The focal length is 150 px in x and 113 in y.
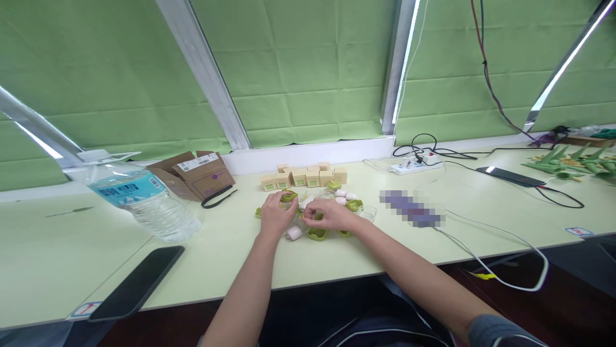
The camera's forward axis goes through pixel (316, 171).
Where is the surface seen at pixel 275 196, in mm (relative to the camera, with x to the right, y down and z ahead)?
(-99, 80, 373)

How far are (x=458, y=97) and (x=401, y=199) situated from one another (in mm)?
701

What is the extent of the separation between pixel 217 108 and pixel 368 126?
2.356ft

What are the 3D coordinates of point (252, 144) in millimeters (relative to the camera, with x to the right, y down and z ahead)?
(-334, -192, 806)

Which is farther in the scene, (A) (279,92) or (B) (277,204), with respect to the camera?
(A) (279,92)

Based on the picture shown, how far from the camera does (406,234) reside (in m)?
0.417

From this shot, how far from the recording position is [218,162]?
61.2 centimetres

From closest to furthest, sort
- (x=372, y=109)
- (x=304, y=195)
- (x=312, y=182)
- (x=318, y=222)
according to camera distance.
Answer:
(x=318, y=222), (x=304, y=195), (x=312, y=182), (x=372, y=109)

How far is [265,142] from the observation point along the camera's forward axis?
80.7 cm

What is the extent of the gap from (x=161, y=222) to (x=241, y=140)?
515mm

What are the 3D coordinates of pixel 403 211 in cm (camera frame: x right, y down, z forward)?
(26.0, 15.7, 46.1)

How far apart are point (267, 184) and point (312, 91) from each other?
0.589 meters

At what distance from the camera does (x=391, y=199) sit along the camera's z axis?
493 mm

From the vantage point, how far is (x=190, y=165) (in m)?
0.530

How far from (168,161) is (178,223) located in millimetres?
358

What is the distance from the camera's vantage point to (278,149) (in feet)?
2.446

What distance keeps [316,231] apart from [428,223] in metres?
0.311

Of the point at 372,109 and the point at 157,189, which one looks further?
the point at 372,109

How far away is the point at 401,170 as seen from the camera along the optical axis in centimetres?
65.3

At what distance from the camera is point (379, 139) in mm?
779

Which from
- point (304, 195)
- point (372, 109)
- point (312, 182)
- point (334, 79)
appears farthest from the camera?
point (372, 109)

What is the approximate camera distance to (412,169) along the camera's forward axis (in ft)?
2.164
